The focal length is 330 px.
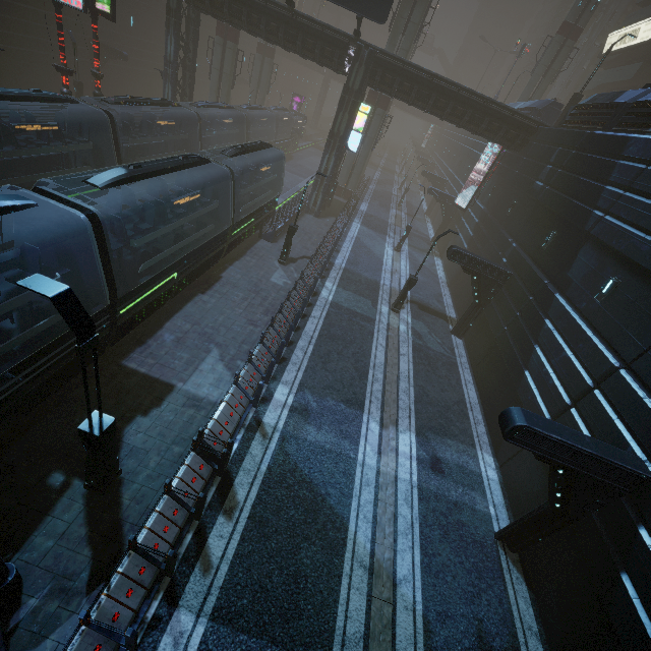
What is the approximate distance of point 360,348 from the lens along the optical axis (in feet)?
52.9

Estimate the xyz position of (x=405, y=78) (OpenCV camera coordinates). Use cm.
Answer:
(544, -1680, 2217)

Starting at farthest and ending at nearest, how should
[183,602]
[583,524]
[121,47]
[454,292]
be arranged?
[121,47], [454,292], [583,524], [183,602]

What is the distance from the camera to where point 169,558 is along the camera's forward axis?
21.5 feet

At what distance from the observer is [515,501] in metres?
11.6

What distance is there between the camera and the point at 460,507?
11.1 m

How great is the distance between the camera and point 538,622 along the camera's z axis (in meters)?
9.11

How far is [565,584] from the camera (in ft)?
29.2

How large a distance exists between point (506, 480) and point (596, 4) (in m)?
46.9

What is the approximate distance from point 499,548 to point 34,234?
1656 cm

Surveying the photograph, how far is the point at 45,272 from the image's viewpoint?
8.51 m

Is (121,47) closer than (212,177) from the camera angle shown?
No

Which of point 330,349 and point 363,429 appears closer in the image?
point 363,429

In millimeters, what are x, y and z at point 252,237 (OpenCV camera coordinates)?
(-5226, -6323, 23391)

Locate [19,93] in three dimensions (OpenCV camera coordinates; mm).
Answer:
(-11658, -8864, 12414)

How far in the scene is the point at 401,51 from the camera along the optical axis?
94.7ft

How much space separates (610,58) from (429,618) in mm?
59455

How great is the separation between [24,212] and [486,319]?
20.2 metres

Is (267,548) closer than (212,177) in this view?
Yes

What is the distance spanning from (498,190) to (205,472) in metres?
27.2

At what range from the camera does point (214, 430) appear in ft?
31.0

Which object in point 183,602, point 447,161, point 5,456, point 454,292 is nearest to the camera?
point 183,602

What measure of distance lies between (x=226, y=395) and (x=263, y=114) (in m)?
36.8
